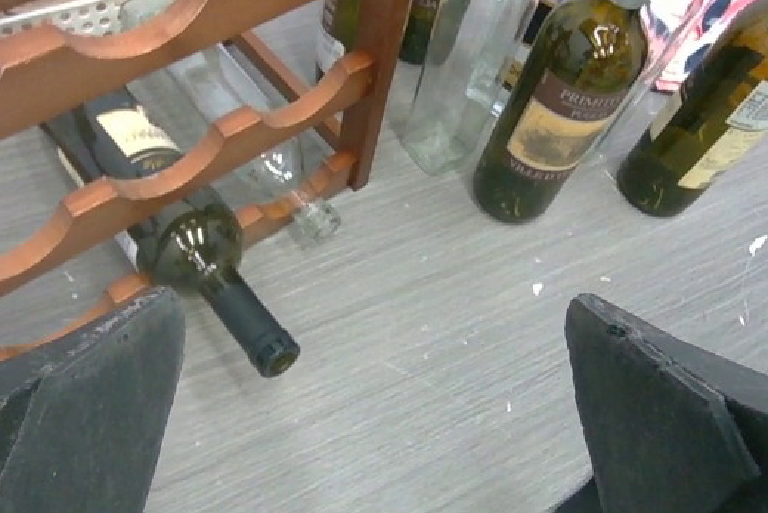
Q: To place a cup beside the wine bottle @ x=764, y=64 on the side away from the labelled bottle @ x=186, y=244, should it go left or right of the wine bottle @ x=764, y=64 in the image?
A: Right
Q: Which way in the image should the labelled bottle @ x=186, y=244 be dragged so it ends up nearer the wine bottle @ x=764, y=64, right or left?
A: Right
